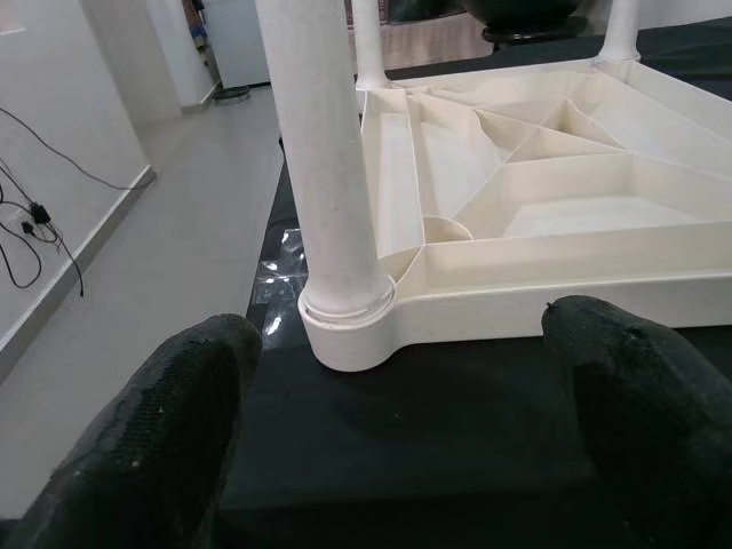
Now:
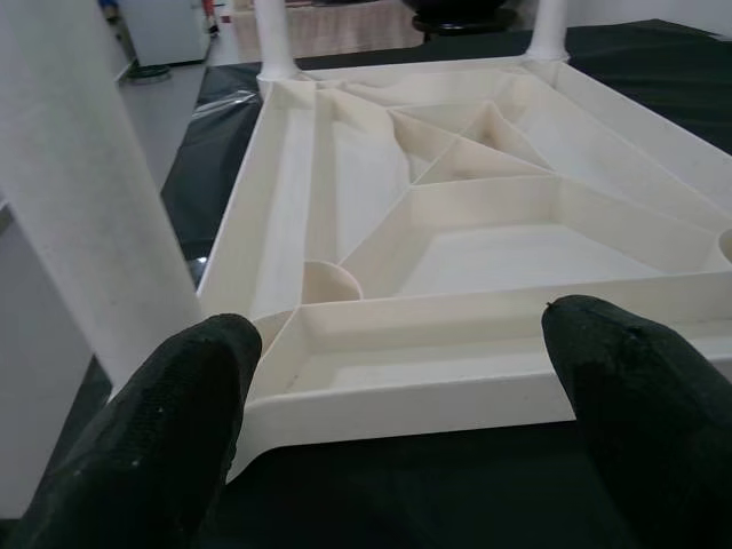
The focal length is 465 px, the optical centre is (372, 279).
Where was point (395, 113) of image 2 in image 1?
[479, 111]
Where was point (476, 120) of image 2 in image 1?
[553, 113]
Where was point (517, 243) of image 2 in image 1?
[595, 208]
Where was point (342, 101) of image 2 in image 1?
[429, 104]
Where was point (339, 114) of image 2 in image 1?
[425, 116]
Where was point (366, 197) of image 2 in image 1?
[460, 178]
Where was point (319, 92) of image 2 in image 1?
[409, 97]
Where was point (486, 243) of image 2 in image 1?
[568, 208]
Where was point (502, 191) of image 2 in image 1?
[581, 167]
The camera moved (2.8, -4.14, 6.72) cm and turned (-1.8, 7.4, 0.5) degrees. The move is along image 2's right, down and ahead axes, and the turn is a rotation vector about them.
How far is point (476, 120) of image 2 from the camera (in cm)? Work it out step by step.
Same point in image 1: (553, 113)
Lens distortion: small
Without the rotation = (553, 113) rotated by (1.8, -7.4, -0.5) degrees = (487, 102)
Disparity in y = 102 − 120 = -18 px
Pixels from centre = 102 − 279 = -177 px
Depth = (focal length × move down − pixels from centre × move ahead) ÷ disparity = (465 × (-4.14) − (-177) × 6.72) ÷ (-18) = (-1925.1 − (-1189.44)) ÷ (-18) = -735.66 ÷ (-18) = 40.9 cm
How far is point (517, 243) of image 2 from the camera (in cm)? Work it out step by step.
Same point in image 1: (595, 208)
Lens distortion: small
Without the rotation = (595, 208) rotated by (1.8, -7.4, -0.5) degrees = (525, 195)
Disparity in y = 195 − 243 = -48 px
Pixels from centre = 195 − 279 = -84 px
Depth = (focal length × move down − pixels from centre × move ahead) ÷ disparity = (465 × (-4.14) − (-84) × 6.72) ÷ (-48) = (-1925.1 − (-564.48)) ÷ (-48) = -1360.62 ÷ (-48) = 28.3 cm
